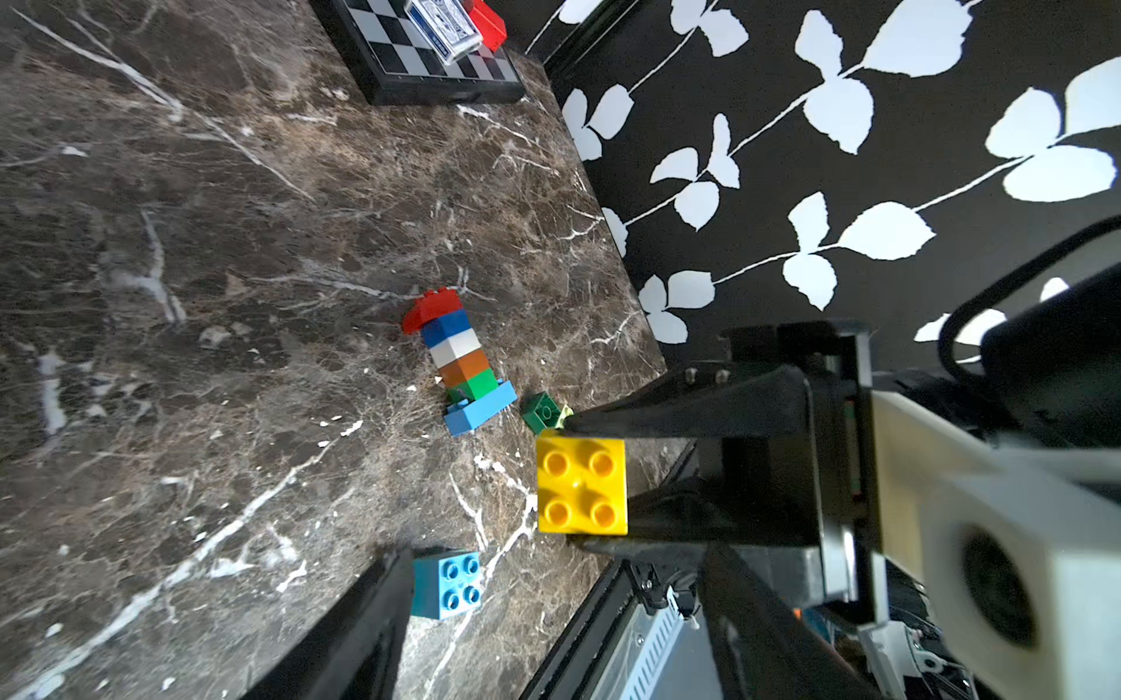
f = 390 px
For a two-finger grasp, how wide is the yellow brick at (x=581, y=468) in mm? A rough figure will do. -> around 31 mm
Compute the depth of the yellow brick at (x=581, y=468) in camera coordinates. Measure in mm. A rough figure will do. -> around 139 mm
